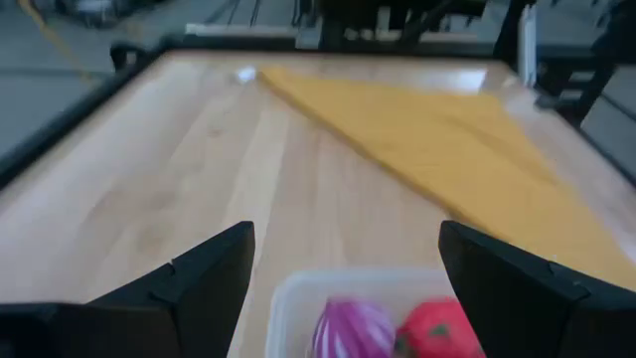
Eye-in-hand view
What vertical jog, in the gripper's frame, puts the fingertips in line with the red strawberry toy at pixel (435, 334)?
The TCP, moving up or down in the gripper's frame to center on the red strawberry toy at pixel (435, 334), needs to go 10.0 centimeters down.
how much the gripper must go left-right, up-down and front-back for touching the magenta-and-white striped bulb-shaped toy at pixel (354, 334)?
I can touch the magenta-and-white striped bulb-shaped toy at pixel (354, 334) with my fingertips by moving 1.0 centimeters right, 9.9 centimeters down and 5.5 centimeters forward.
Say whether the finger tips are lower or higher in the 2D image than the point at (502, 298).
In the 2D image, the finger tips appear higher than the point at (502, 298).
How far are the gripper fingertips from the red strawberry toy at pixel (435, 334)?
From the fingertips, the distance to the red strawberry toy at pixel (435, 334) comes to 12.9 centimeters.
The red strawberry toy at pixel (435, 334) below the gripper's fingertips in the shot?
Yes.
